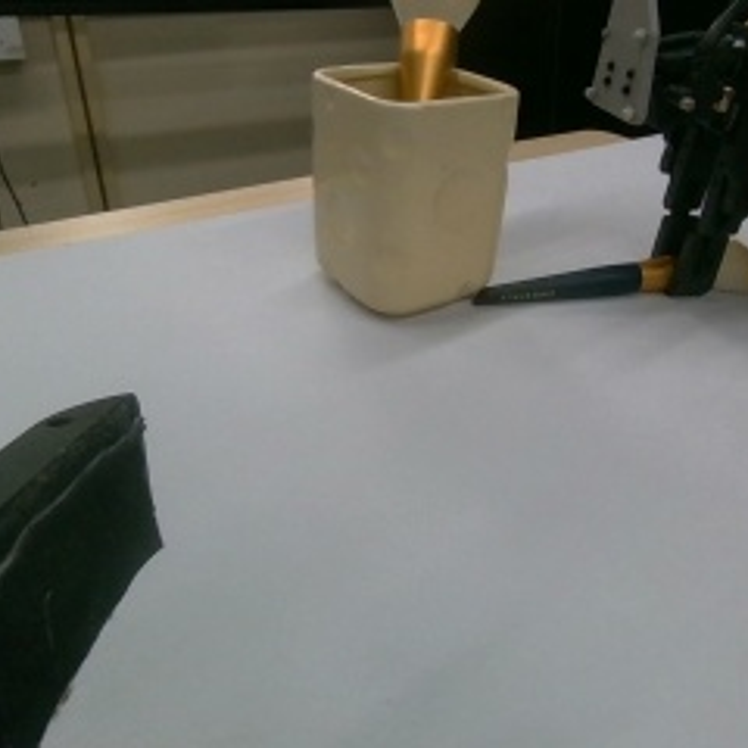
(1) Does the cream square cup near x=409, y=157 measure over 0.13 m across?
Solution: no
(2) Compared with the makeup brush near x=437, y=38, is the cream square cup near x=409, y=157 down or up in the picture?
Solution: down
